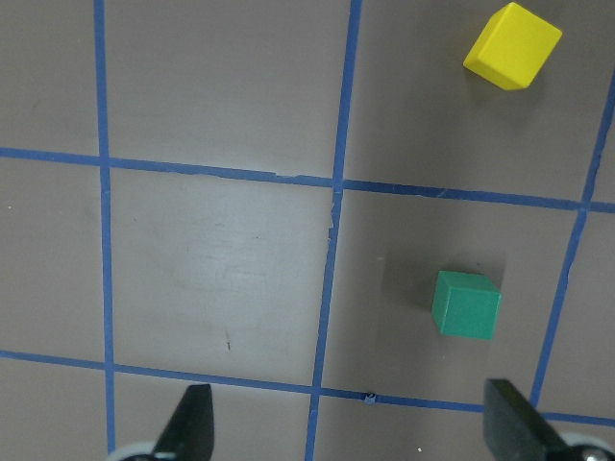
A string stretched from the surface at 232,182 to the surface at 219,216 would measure 38 mm.
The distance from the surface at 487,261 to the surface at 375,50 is 237 mm.
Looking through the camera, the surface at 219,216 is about 463 mm away.
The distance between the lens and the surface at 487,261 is 456 mm.
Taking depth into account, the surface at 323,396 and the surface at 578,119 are 387 mm apart.
